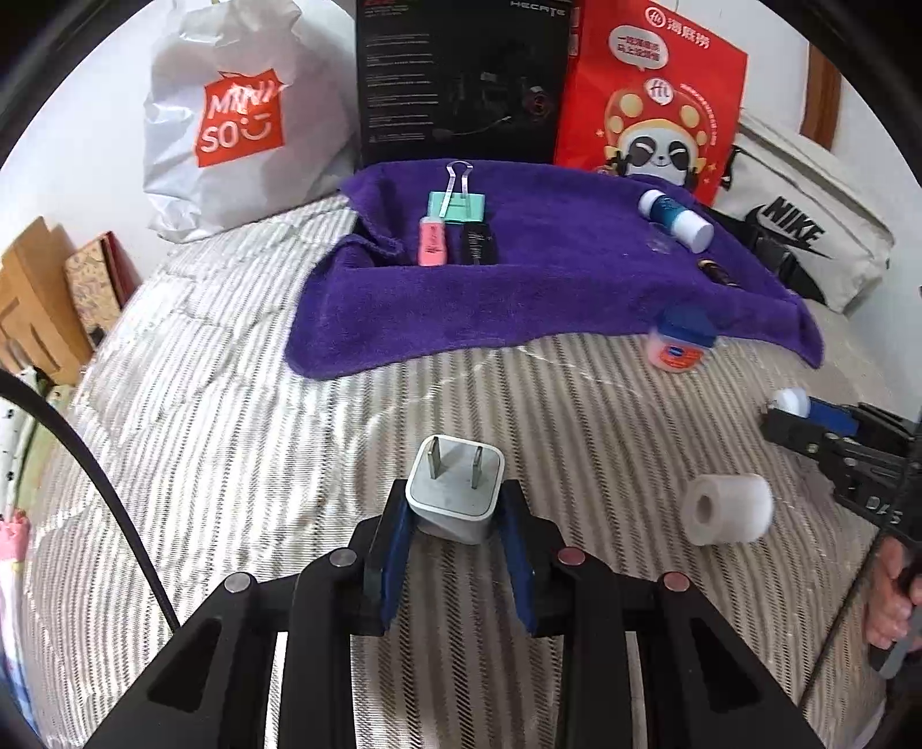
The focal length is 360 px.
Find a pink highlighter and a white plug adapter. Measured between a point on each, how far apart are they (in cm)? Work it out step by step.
Pink highlighter: at (431, 245), depth ≈ 20.8 cm
White plug adapter: at (454, 499), depth ≈ 10.1 cm
Difference in the image plane ≈ 12.7 cm
Depth difference = 20.8 - 10.1 = 10.7 cm
Straight-line distance = sqrt(difference in the image plane^2 + depth difference^2) = sqrt(12.7^2 + 10.7^2) = 16.6 cm
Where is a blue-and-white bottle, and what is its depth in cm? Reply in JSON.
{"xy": [675, 219], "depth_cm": 25.4}
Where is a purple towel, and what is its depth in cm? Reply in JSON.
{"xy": [547, 277], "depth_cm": 15.5}
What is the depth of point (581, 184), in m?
0.29
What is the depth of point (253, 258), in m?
0.24
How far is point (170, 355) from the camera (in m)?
0.17
